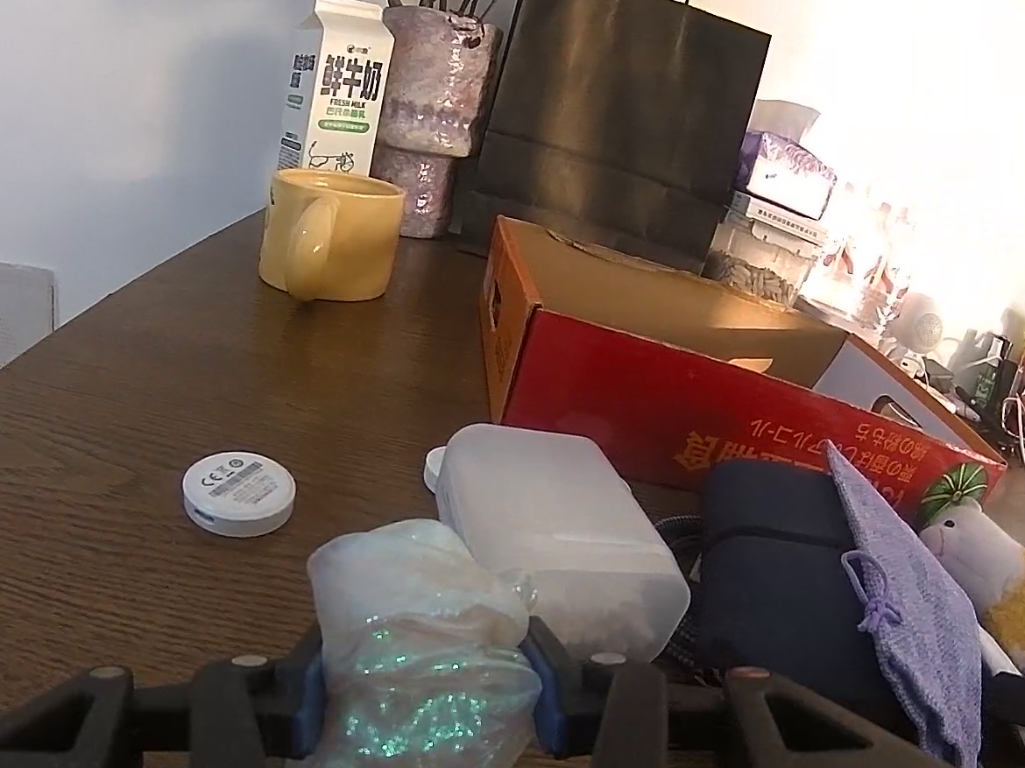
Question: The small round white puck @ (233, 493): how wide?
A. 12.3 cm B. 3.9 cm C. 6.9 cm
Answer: B. 3.9 cm

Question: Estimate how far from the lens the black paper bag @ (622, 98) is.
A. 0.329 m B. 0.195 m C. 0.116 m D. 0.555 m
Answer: D. 0.555 m

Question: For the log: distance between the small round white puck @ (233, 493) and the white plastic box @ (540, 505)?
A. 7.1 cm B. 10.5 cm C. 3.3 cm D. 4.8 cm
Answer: B. 10.5 cm

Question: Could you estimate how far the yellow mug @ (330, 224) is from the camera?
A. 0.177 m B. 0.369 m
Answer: B. 0.369 m

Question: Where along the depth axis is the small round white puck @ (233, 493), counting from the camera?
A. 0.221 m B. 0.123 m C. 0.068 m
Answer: A. 0.221 m

